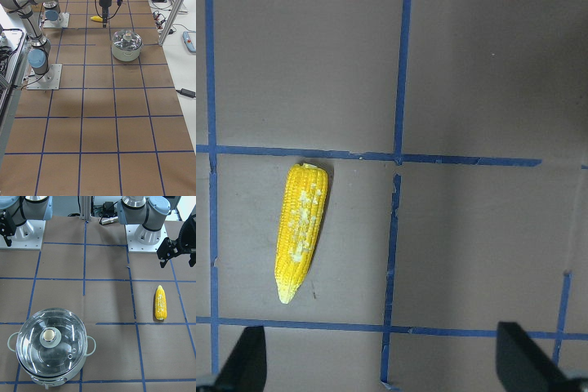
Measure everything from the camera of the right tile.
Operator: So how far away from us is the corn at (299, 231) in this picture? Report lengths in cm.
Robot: Around 45.9 cm.
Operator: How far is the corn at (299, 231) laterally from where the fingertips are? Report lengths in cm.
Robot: 7.3 cm to the left.
